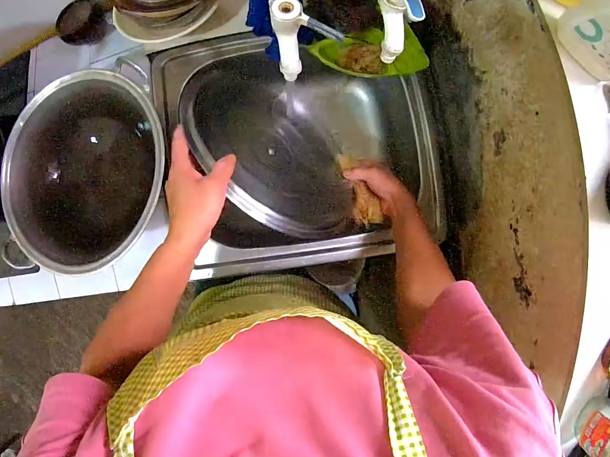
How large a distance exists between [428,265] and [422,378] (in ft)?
0.83

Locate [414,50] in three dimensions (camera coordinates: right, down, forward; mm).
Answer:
(206, -327, 534)

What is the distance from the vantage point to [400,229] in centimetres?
48.3

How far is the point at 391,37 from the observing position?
0.30 meters

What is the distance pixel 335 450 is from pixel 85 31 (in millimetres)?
726

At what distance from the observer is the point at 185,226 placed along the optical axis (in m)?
0.33

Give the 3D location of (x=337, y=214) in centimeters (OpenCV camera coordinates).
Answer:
(5.0, -2.1, 51.1)

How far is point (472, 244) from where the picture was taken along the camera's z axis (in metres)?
0.52

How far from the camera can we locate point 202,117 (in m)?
0.47

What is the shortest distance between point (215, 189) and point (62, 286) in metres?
0.47

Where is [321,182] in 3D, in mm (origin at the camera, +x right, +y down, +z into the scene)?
(25, -69, 511)

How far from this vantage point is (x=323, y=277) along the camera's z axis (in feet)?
3.42

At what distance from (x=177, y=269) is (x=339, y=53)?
461 mm

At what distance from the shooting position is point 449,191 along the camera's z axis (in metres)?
0.56

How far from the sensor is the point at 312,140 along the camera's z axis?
0.55 meters

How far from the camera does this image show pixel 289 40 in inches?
12.81
